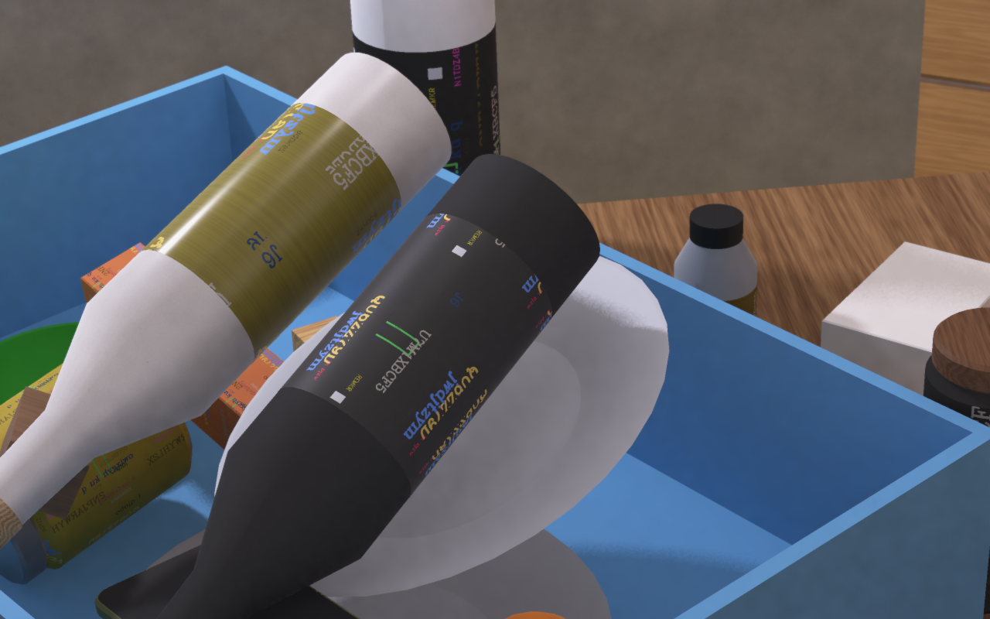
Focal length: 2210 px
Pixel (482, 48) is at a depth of 1.34 m.
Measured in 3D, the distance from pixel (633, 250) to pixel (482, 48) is 0.17 m.
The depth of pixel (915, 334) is 1.22 m.
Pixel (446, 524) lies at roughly 1.03 m from the camera.
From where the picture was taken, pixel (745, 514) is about 1.16 m away.
